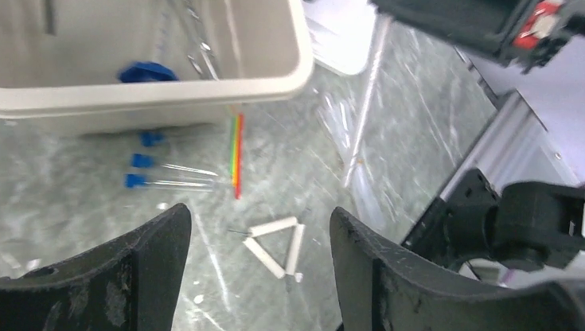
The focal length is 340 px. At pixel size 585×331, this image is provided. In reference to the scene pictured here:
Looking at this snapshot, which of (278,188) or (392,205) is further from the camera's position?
(392,205)

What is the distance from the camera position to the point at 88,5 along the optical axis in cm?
32.3

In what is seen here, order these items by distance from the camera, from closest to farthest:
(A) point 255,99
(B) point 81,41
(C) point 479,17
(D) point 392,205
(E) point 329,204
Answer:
(C) point 479,17 < (A) point 255,99 < (B) point 81,41 < (E) point 329,204 < (D) point 392,205

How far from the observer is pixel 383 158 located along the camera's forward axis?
0.448 meters

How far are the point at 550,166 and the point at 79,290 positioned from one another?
713 millimetres

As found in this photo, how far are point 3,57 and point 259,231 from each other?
0.248 m

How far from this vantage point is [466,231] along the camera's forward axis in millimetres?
422

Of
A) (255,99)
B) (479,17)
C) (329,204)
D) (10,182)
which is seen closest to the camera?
(479,17)

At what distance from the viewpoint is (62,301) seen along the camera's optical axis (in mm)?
56

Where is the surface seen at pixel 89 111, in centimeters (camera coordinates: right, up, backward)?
(-11.3, 3.0, -18.5)

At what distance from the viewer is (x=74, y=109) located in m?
0.179

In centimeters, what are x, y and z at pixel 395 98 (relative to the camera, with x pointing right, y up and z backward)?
(13.9, 9.1, -47.7)

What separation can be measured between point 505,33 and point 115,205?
1.030ft

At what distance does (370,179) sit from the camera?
0.433m

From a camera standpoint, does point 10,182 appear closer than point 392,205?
Yes

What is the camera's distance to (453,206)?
47.2 cm

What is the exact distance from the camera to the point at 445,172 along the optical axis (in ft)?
1.612

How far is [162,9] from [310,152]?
22.1 centimetres

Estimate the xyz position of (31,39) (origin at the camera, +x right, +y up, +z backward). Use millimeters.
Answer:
(-224, 108, -281)

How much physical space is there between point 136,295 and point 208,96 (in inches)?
5.71

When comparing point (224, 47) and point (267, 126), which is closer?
point (224, 47)

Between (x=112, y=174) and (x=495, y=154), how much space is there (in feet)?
1.747

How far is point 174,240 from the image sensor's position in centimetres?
12.1
